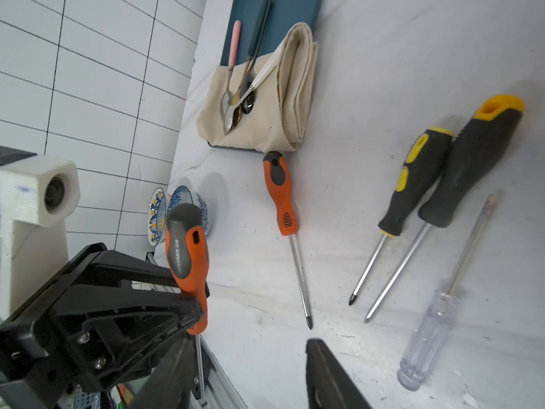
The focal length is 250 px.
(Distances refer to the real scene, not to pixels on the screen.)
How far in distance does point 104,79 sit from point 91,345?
23.81 inches

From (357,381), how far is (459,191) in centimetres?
17.5

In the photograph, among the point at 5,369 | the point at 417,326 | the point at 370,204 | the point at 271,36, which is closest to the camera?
the point at 5,369

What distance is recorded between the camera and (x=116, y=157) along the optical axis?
0.595m

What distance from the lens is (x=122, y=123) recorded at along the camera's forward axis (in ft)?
1.922

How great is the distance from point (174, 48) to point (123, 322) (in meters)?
0.667

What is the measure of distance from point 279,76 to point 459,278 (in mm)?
252

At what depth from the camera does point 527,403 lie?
0.538 ft

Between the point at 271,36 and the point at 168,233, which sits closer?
the point at 168,233

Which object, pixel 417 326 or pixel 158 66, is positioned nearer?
pixel 417 326

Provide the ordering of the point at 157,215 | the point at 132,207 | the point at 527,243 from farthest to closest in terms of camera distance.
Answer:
the point at 132,207 > the point at 157,215 > the point at 527,243

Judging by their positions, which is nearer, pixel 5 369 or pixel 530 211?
pixel 5 369

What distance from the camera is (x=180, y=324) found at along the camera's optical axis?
0.145m

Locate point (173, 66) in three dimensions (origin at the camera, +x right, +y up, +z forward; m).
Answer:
(-0.259, 0.331, 0.631)

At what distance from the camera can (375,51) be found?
0.270m

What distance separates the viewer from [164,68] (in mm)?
620

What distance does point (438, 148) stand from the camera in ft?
0.652

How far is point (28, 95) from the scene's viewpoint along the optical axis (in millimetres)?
467

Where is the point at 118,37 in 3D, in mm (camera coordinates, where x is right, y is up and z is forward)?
(-350, 353, 545)

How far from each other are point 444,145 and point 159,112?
2.081 ft

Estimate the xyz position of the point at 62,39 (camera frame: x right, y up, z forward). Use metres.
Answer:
(-0.434, 0.317, 0.483)

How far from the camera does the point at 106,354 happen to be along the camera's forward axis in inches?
5.45

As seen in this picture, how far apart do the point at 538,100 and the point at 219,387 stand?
18.09 inches
